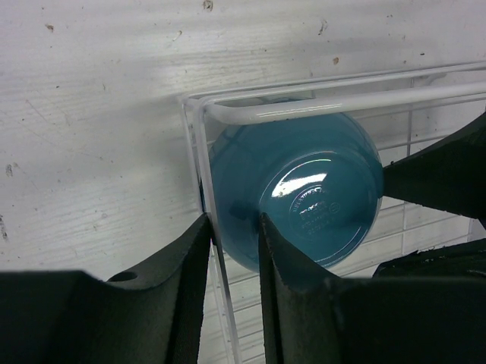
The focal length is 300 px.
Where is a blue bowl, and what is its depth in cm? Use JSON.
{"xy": [309, 172], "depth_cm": 15.0}
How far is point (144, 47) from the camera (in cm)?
19.5
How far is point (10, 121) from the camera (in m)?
0.184
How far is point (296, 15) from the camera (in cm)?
21.9
